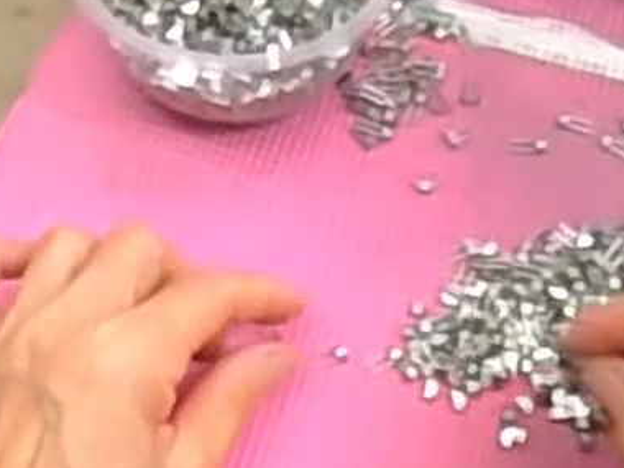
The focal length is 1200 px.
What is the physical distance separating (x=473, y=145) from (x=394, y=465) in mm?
122

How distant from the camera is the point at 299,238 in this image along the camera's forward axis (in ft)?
1.331

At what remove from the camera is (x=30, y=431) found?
30.5 cm

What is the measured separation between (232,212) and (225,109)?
0.116 feet

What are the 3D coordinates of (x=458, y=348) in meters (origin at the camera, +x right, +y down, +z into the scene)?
(0.046, 0.036, 0.384)

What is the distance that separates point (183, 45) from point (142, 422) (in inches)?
5.74

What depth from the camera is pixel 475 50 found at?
1.478 feet

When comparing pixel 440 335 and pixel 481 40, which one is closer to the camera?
pixel 440 335

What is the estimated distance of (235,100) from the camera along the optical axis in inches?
15.78

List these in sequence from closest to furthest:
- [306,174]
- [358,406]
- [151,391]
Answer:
[151,391], [358,406], [306,174]

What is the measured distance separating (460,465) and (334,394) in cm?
4.4

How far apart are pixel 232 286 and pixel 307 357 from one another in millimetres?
52

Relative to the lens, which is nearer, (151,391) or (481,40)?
(151,391)

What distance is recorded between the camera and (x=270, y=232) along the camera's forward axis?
0.406 meters

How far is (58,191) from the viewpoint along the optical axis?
40.7 centimetres

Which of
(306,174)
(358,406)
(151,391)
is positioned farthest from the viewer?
(306,174)

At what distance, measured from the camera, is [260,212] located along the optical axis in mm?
411

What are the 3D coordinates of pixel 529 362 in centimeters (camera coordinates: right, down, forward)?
(6.8, 4.0, 38.2)

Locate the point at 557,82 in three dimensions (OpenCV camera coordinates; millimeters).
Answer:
(90, -55, 445)

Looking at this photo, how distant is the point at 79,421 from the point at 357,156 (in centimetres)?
16.2

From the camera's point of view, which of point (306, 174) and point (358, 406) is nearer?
point (358, 406)

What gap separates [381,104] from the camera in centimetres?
43.5

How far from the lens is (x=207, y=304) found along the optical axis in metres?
0.333
